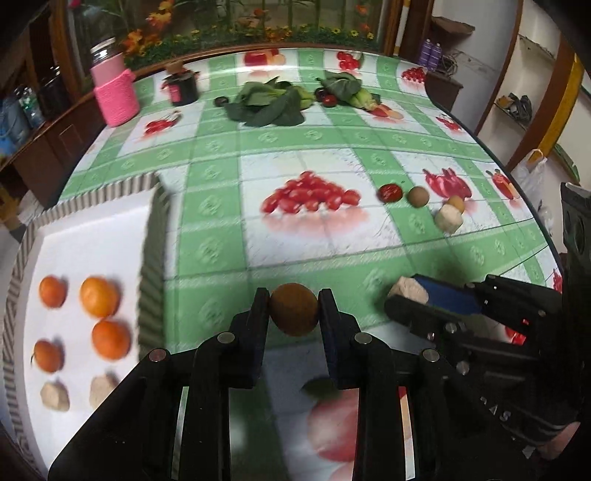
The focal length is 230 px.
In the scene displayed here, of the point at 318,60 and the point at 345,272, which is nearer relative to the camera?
the point at 345,272

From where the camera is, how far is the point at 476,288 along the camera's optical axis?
0.12 meters

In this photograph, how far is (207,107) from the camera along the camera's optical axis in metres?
0.32

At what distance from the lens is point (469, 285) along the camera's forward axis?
119mm

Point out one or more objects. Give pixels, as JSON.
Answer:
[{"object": "open shelf", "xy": [515, 107]}]

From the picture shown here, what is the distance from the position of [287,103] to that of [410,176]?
7.75 inches

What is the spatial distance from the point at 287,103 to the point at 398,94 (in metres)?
0.34

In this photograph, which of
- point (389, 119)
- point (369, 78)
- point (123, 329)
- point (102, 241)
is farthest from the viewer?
point (369, 78)

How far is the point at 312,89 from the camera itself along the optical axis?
0.38 m

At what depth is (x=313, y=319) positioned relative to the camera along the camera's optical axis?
10.7 cm

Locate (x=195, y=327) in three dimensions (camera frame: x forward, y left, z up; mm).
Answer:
(142, 69, -60)

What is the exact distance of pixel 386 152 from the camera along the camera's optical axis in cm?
26.6

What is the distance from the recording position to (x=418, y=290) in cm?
13.5

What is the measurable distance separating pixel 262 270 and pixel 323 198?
0.09m

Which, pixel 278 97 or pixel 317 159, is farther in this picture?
pixel 278 97

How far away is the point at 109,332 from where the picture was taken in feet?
0.37

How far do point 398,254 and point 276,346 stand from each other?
12.6 centimetres

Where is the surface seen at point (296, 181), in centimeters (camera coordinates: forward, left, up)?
(22.1, -0.4, 6.0)
